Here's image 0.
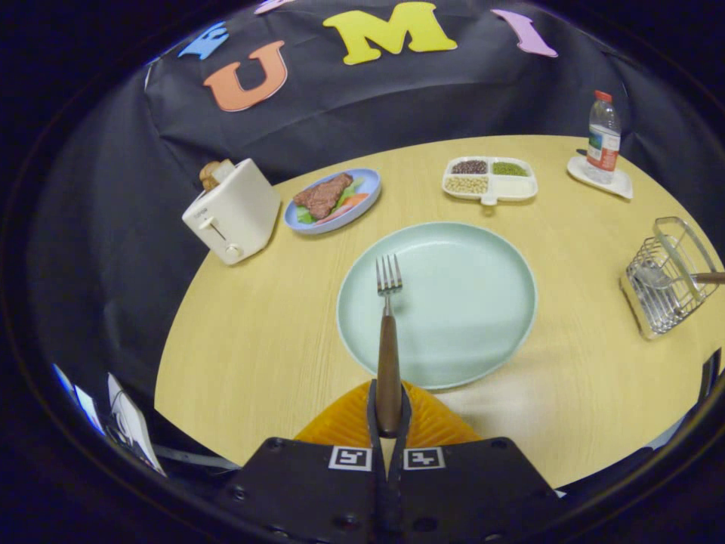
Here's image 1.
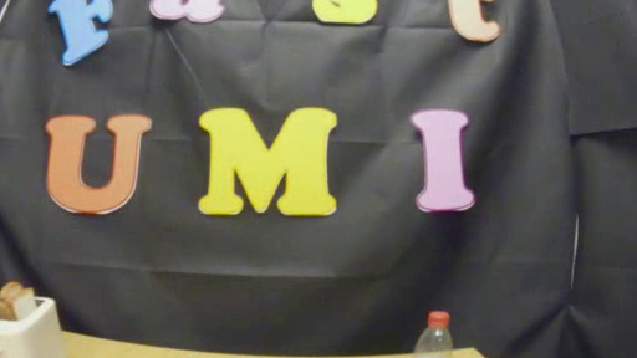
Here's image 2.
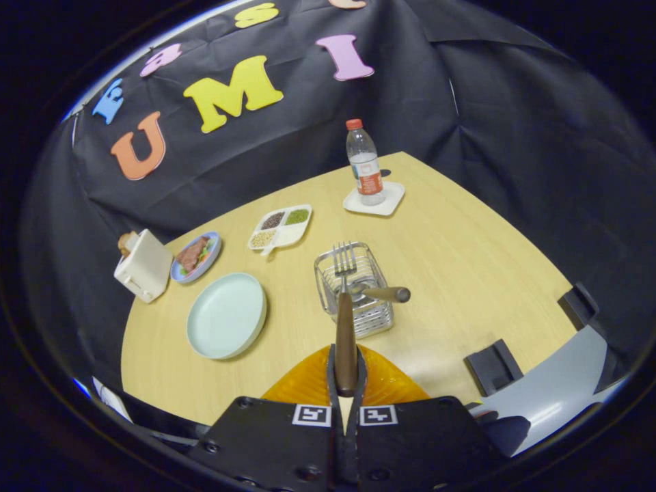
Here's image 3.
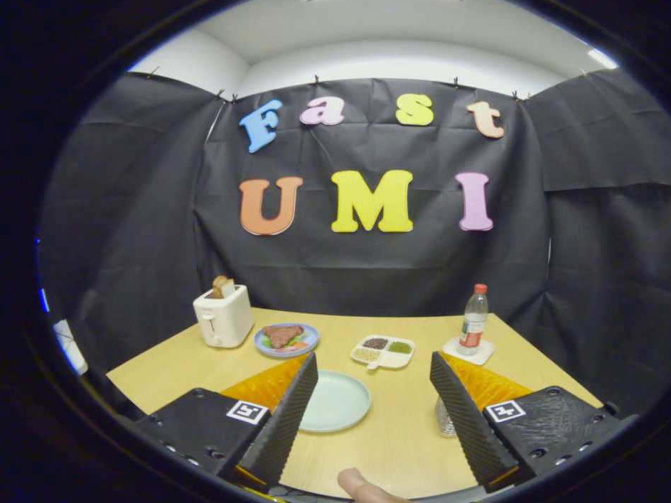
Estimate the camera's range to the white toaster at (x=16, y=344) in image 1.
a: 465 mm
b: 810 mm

a

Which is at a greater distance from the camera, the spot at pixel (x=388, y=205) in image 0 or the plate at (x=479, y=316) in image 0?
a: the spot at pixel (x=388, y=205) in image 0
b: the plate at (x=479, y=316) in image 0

a

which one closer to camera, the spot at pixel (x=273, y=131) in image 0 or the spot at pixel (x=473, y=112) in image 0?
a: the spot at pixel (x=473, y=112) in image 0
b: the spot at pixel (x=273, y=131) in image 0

a

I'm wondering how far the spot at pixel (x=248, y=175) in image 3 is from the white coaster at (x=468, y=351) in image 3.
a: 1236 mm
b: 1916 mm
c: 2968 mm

a

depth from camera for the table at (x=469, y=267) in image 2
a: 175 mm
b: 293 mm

b

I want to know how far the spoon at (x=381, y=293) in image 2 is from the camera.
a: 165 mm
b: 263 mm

a

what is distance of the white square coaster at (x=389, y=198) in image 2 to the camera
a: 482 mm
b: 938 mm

a

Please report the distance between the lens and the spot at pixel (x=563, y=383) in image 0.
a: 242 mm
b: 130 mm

b

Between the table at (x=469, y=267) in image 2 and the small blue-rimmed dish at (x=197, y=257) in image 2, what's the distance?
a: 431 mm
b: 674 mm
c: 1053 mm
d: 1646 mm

b

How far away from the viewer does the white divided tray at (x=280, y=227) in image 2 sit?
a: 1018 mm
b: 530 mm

b

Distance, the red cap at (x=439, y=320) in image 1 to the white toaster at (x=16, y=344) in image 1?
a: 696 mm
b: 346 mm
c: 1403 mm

a

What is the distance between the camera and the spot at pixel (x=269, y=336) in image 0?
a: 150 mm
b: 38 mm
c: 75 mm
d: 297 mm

d

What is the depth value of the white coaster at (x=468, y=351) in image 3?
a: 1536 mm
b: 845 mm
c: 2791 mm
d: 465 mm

d

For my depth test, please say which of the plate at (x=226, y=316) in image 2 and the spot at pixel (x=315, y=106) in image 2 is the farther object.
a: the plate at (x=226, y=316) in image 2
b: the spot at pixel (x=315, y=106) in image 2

b

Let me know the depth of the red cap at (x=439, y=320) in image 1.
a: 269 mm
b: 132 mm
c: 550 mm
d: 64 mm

c

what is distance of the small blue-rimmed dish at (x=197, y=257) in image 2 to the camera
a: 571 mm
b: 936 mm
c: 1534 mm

a

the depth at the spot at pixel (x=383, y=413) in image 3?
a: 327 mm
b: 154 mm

a

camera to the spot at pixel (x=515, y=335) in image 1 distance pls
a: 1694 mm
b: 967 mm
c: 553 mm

b

